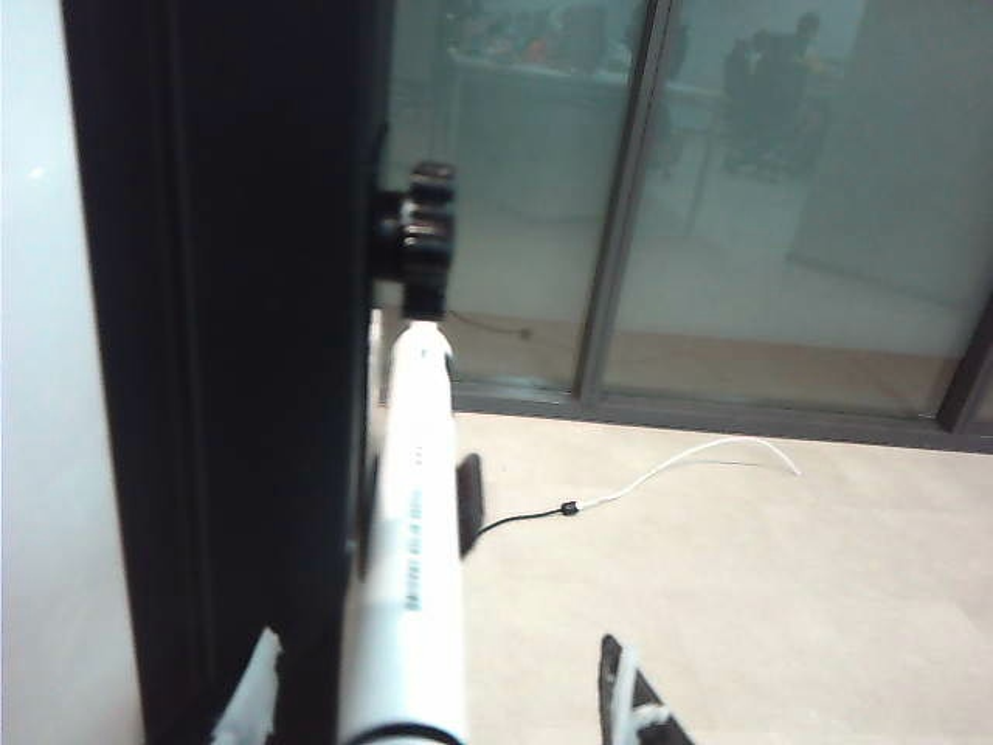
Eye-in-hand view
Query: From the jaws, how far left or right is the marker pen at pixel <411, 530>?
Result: Left by 0.6 cm.
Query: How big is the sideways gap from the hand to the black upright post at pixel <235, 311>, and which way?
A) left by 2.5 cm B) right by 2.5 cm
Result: A
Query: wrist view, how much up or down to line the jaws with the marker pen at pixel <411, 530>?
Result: Up by 0.5 cm.
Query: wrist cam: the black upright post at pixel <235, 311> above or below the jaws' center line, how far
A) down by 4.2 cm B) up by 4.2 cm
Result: B
